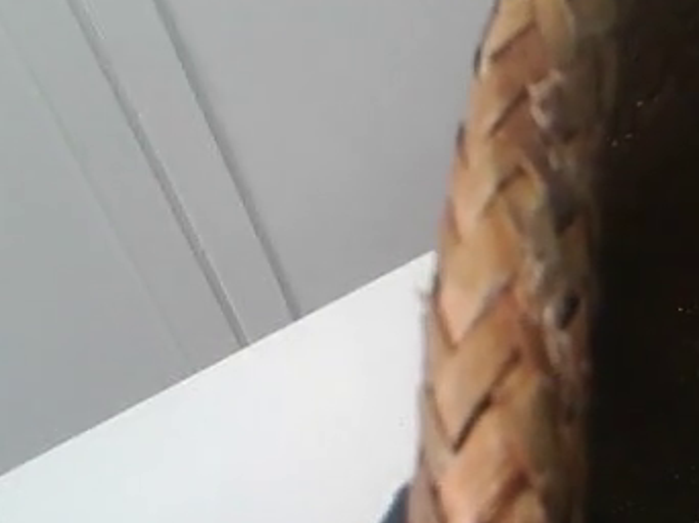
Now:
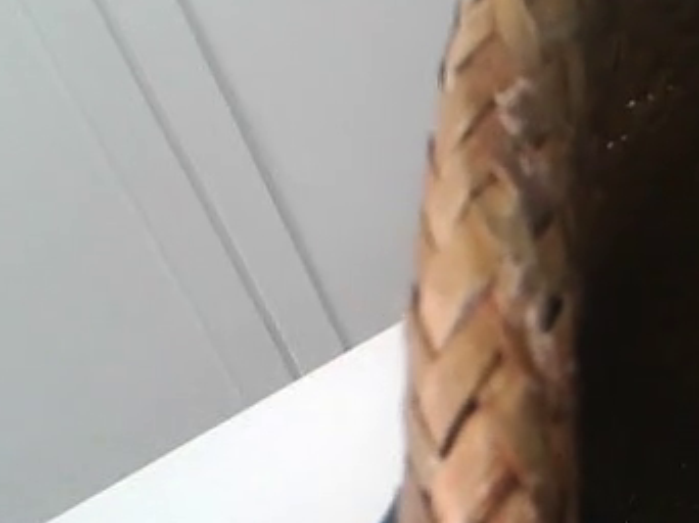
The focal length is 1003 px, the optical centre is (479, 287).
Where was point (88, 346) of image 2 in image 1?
[22, 306]
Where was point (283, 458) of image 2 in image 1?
[229, 438]
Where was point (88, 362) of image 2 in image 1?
[21, 323]
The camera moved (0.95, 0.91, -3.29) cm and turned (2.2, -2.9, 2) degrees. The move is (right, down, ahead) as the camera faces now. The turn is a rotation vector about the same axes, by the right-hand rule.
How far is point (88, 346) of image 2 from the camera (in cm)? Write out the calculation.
In image 1: (22, 306)
Lens distortion: small
With the camera's turn undone = (22, 306) rotated by (-2.2, 2.9, -2) degrees = (83, 359)
Disparity in y = 359 - 346 = 13 px
Pixels from centre = 359 - 287 = 72 px
Depth = (focal length · move down - pixels from centre · move ahead) / disparity = (1003 · 0.91 - 72 · (-3.29)) / 13 = (912.73 - (-236.88)) / 13 = 1149.61 / 13 = 88.4 cm
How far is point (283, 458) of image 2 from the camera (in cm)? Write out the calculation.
In image 1: (229, 438)
Lens distortion: small
With the camera's turn undone = (229, 438) rotated by (-2.2, 2.9, -2) degrees = (287, 483)
Disparity in y = 483 - 458 = 25 px
Pixels from centre = 483 - 287 = 196 px
Depth = (focal length · move down - pixels from centre · move ahead) / disparity = (1003 · 0.91 - 196 · (-3.29)) / 25 = (912.73 - (-644.84)) / 25 = 1557.57 / 25 = 62.3 cm
